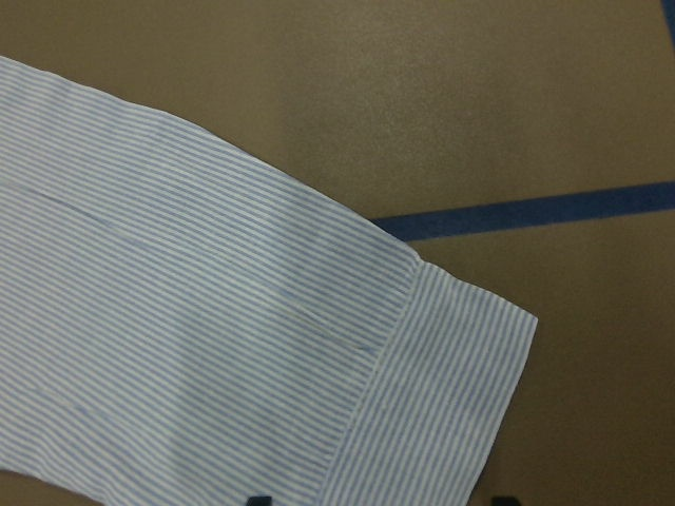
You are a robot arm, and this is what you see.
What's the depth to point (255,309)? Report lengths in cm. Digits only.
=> 17.8
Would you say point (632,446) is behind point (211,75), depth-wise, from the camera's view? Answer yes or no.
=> No.
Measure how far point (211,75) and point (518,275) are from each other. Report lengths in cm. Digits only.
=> 14.7
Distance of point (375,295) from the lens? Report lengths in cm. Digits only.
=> 17.3
